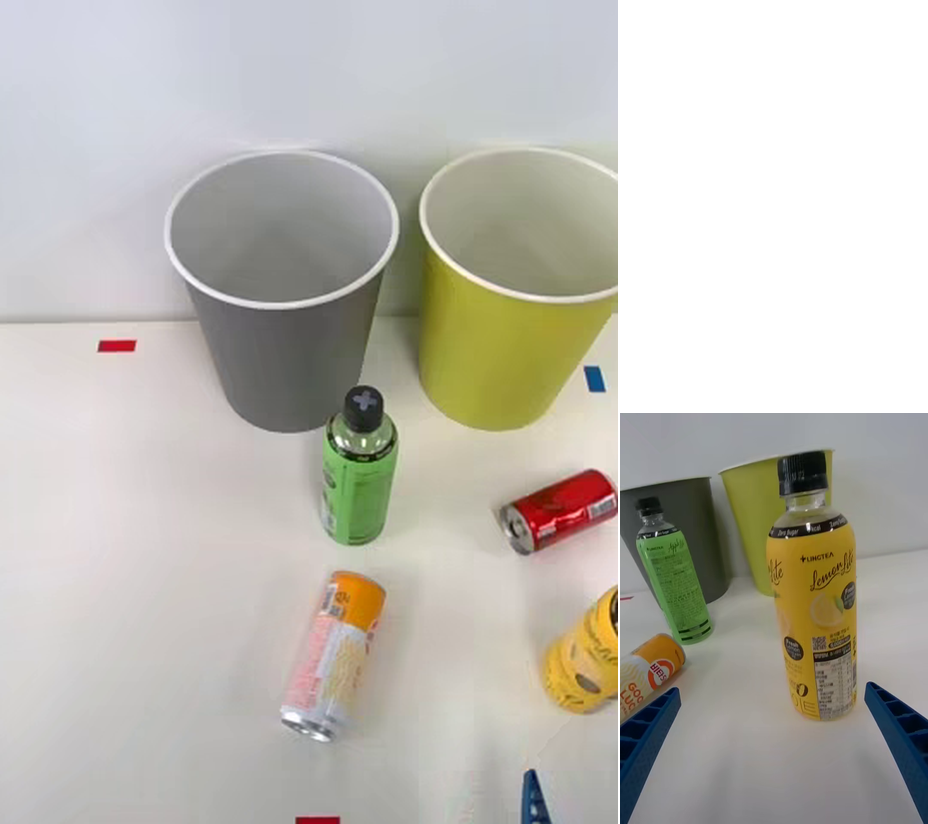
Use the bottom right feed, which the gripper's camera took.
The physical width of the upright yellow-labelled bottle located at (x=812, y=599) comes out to 59 millimetres.
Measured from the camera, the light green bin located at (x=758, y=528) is 433 millimetres away.
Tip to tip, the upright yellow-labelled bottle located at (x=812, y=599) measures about 206 millimetres.
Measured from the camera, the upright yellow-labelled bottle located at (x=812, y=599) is 167 millimetres away.
